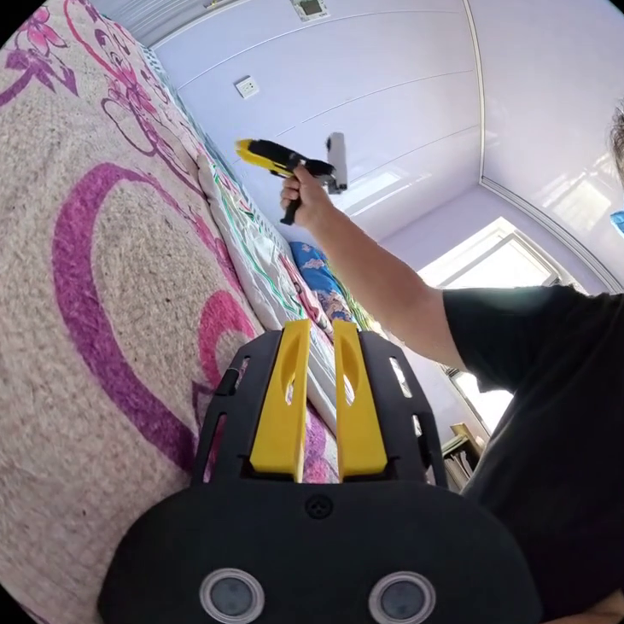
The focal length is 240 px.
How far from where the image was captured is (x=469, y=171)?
8.184ft

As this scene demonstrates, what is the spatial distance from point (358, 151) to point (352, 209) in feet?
2.04

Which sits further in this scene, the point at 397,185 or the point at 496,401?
the point at 397,185

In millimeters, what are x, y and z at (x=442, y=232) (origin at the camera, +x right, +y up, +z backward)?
(1592, 997, -2624)

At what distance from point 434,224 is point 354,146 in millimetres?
1457

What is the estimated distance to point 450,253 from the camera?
97.55 inches

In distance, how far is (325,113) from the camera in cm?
164.3

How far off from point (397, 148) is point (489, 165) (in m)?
1.52

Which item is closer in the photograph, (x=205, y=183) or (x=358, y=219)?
(x=205, y=183)

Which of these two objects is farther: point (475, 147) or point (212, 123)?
point (475, 147)

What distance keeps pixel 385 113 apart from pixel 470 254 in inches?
71.18

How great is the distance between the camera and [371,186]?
2.32m

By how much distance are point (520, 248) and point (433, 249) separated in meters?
1.14

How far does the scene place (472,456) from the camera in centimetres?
106.1

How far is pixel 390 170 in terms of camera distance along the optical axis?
223.8 cm

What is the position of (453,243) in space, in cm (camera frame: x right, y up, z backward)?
(166.7, 83.1, -250.4)

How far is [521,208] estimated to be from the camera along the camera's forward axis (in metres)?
2.25

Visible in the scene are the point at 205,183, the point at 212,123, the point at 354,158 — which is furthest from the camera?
the point at 354,158

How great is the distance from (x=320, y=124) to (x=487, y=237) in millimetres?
2314

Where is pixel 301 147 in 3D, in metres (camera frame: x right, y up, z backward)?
(-0.104, 1.412, -1.808)

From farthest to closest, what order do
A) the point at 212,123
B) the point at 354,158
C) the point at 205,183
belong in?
the point at 354,158, the point at 212,123, the point at 205,183

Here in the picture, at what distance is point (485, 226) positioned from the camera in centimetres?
242.8

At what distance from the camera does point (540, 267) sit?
6.514 ft
